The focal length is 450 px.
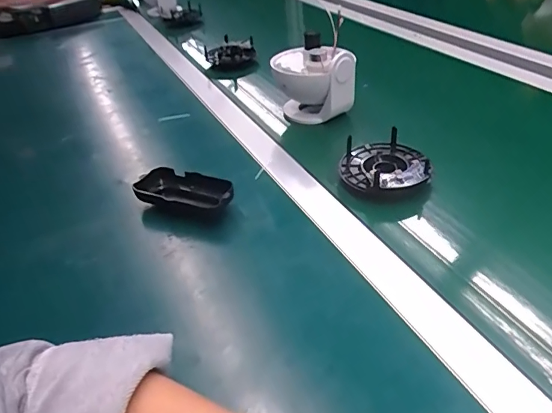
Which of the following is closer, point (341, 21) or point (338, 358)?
point (338, 358)

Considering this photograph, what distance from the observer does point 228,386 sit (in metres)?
0.329

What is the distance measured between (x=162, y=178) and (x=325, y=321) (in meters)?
0.263

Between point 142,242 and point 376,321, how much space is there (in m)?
0.243

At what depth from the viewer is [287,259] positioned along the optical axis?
1.384 feet

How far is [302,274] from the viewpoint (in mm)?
401

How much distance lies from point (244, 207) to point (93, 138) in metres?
0.290

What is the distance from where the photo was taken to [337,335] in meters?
0.352

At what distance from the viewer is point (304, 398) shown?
1.060ft

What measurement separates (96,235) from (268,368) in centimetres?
23.4

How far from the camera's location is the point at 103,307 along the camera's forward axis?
401 millimetres

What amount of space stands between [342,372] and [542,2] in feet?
4.577

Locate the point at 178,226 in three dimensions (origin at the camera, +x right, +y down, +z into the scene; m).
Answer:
(-0.104, 0.021, 0.480)

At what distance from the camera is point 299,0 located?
4.433 ft

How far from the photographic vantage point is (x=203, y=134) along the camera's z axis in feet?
2.043

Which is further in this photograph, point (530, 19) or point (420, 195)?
point (530, 19)

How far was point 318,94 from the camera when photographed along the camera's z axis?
0.619 metres

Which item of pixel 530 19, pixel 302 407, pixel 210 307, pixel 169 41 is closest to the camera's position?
pixel 302 407

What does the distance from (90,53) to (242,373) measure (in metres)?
0.892

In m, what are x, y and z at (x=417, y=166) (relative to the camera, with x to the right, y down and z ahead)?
(0.153, -0.043, 0.487)

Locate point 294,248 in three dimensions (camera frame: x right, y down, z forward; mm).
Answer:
(18, 41, 430)

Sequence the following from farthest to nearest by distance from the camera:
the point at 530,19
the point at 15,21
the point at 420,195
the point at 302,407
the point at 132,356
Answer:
the point at 530,19 → the point at 15,21 → the point at 420,195 → the point at 302,407 → the point at 132,356

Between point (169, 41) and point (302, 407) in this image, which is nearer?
point (302, 407)
